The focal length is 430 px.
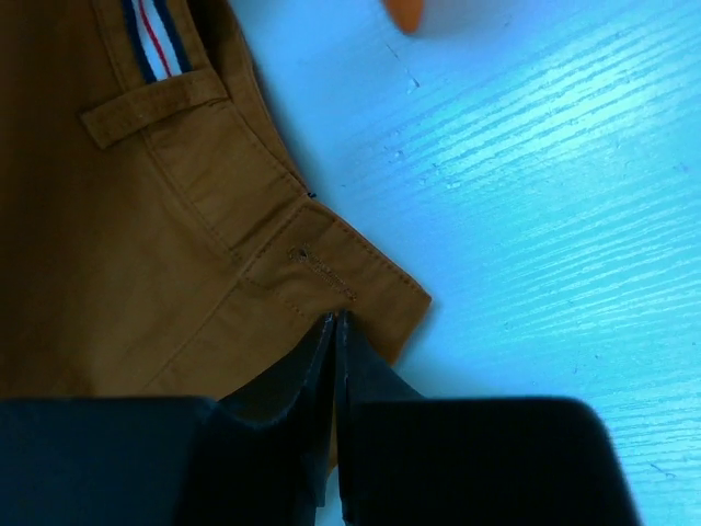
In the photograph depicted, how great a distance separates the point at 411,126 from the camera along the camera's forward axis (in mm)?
156

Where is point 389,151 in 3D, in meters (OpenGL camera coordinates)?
(0.014, 0.042, -0.159)

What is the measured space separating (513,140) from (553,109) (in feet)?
0.053

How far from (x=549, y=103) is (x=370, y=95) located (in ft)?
0.203

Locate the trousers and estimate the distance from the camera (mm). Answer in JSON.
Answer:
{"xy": [133, 275], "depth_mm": 175}

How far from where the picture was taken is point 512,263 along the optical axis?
0.147 m

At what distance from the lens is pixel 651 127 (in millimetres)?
132

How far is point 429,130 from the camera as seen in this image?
154 mm

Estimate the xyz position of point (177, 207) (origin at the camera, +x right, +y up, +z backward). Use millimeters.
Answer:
(-69, 23, -170)

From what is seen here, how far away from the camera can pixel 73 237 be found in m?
0.174

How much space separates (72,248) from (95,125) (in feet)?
0.164

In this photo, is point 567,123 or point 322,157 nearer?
point 567,123

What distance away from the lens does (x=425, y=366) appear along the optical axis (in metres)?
0.161

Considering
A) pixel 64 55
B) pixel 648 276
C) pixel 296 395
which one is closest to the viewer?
pixel 296 395

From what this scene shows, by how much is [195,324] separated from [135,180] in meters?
0.063

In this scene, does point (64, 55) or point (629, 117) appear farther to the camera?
point (64, 55)

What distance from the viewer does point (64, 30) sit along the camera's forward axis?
0.161 m

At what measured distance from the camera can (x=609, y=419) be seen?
0.454 ft
